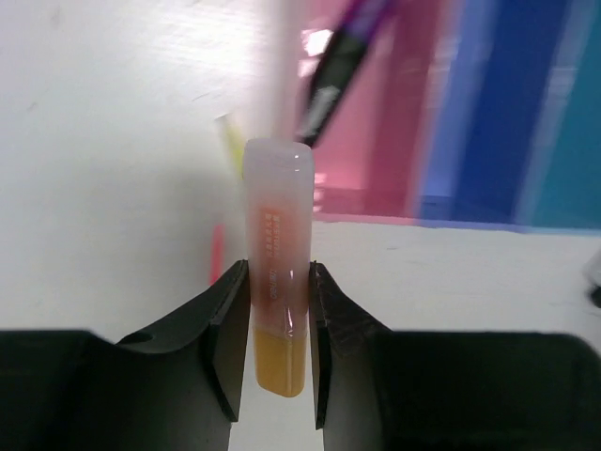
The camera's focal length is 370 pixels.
* **farther target (the pink bin seen at column 376, row 122, the orange highlighter seen at column 278, row 215):** pink bin
* **the purple marker seen at column 337, row 71 camera range (inches):** 9
* **camera-nearest of the spot at column 84, row 322 and the spot at column 307, row 393:** spot at column 84, row 322
* **depth at the spot at column 15, row 182 (inches):** 9
* **viewer distance to the spot at column 94, row 274 (inches):** 10
* **further back: the spot at column 492, row 232 or the spot at column 432, row 205:** spot at column 492, row 232
* **depth reading for the spot at column 325, row 83 (inches):** 9
* **direct distance the purple marker seen at column 337, row 71–the spot at column 84, row 322 (inches):** 10
